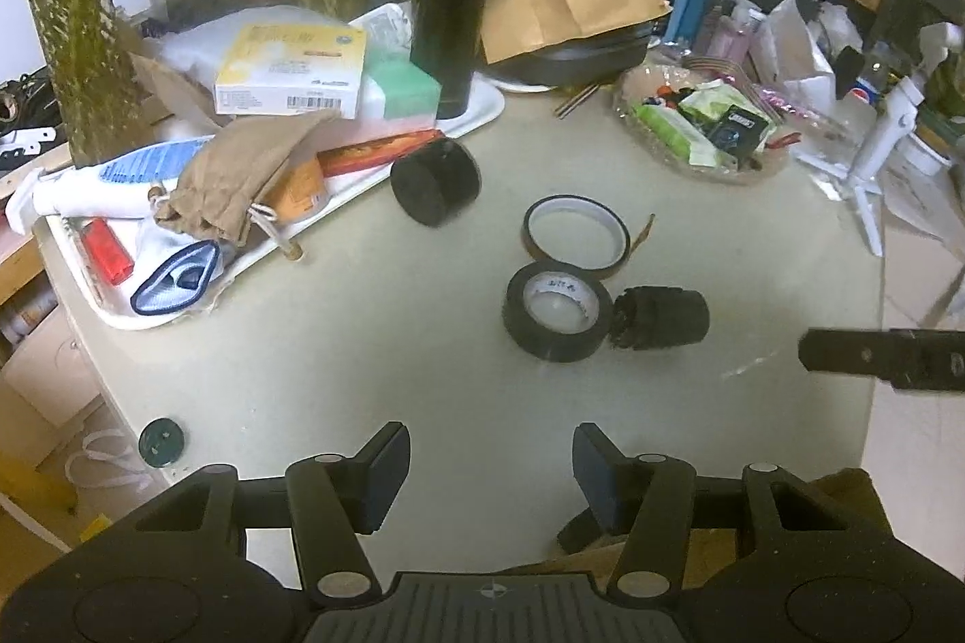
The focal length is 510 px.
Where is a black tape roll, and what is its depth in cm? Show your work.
Pixel: (543, 342)
Edge pixels: (505, 298), (610, 326)
Size in the image = √((610 - 505)² + (326 - 298)²) = 109 px
Real size ≈ 7.1 cm
Distance = focal length × real size / size in the image = 510 × 7.1 / 109 = 33.2 cm
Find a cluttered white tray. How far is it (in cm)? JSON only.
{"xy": [108, 302], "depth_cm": 26.5}
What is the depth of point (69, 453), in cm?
59.4
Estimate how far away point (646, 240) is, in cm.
41.5
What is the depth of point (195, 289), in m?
0.269
